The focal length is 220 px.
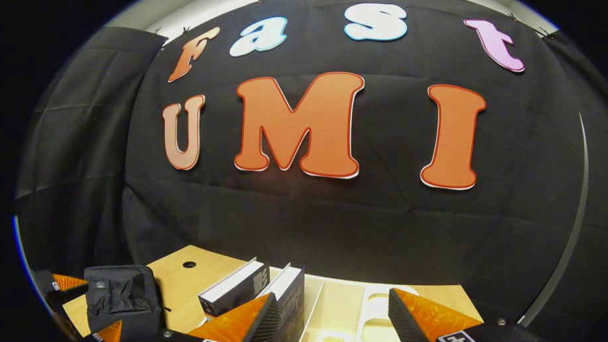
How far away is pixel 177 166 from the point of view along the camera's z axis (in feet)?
2.363

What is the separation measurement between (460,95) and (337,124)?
332mm

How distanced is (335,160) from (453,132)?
0.306m

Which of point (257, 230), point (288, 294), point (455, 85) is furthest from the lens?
point (257, 230)

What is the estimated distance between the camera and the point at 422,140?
446 mm

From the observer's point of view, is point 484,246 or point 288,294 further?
point 484,246

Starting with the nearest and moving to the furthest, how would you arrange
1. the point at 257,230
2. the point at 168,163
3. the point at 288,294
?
the point at 288,294
the point at 257,230
the point at 168,163

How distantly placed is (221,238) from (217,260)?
0.104m

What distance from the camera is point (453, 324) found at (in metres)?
0.061

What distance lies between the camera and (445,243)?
45.8cm

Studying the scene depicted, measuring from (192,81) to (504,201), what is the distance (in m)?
1.110

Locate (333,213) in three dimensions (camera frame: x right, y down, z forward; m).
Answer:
(0.077, 0.128, 0.550)

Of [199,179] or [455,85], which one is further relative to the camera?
[199,179]

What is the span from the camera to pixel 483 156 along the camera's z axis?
1.309ft

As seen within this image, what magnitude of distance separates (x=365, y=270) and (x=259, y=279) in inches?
15.06

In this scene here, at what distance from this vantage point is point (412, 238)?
0.489 meters

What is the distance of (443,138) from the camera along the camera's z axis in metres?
0.427

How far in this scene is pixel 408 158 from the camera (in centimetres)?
46.3

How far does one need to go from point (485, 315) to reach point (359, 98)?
986 mm

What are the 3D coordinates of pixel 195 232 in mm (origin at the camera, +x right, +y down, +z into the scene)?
(-453, 264, 763)

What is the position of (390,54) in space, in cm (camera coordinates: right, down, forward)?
(21.0, -35.9, 44.8)

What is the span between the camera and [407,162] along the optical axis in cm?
46.4
